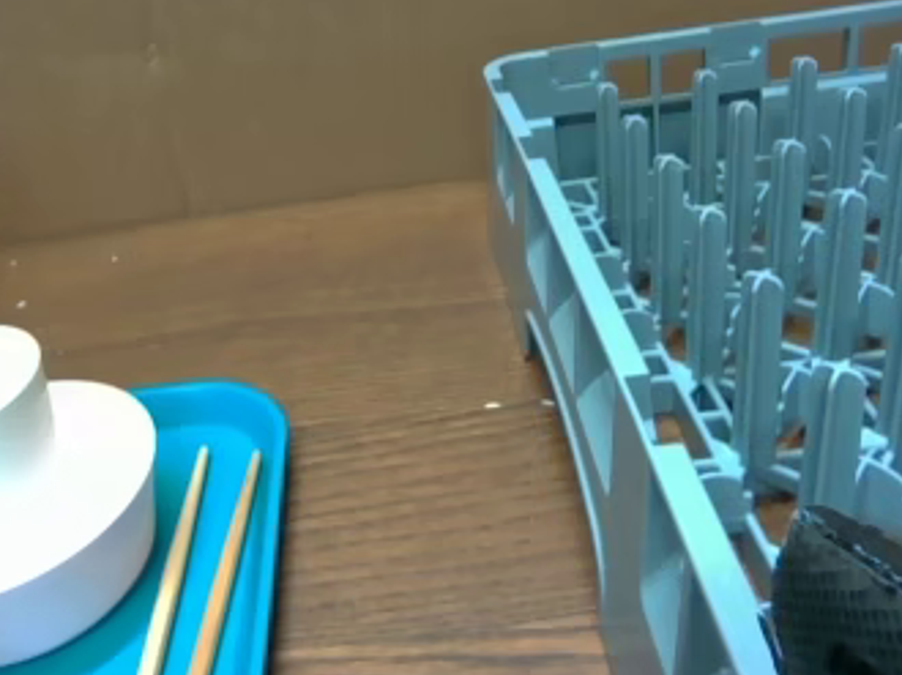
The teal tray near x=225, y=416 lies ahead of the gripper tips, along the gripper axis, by twenty-seven centimetres.
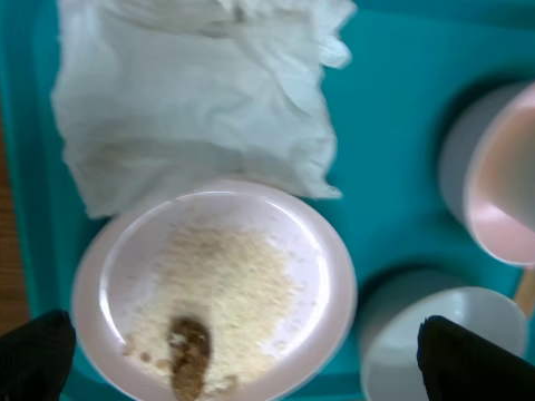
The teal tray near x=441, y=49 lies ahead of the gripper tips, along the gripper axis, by seventeen centimetres.
